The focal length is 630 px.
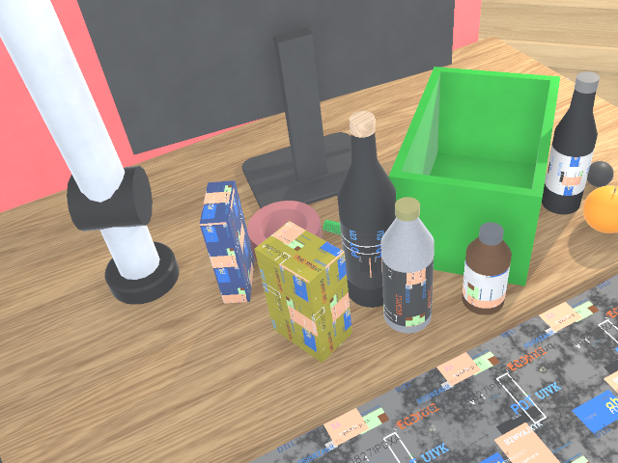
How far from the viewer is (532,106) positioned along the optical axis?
1.03 m

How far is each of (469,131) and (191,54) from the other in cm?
49.4

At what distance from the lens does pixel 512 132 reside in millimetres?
1080

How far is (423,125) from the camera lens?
977 mm

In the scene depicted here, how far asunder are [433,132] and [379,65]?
0.480 feet

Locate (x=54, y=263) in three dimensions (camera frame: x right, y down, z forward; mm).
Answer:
(-426, 54, 1060)

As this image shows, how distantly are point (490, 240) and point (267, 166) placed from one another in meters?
0.50

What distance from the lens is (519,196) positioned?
31.97 inches

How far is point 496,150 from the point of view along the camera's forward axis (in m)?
1.12

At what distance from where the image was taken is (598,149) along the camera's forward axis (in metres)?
1.12

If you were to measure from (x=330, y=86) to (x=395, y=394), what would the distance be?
0.89m

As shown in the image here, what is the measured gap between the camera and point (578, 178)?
3.168 ft

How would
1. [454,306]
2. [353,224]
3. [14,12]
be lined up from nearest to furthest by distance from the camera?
[14,12], [353,224], [454,306]

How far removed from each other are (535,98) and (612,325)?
94.4 centimetres

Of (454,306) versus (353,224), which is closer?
(353,224)

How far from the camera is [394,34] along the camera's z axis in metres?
1.03

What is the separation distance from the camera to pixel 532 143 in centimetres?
108.1

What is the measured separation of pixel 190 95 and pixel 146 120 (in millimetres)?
79

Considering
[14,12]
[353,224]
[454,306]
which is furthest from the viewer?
[454,306]

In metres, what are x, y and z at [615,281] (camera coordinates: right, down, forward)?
(0.880, 0.143, 1.814)

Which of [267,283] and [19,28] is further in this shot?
[267,283]

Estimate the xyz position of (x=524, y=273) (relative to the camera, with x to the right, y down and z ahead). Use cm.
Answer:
(30.8, 6.0, 90.0)

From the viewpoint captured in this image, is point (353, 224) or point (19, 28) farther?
point (353, 224)
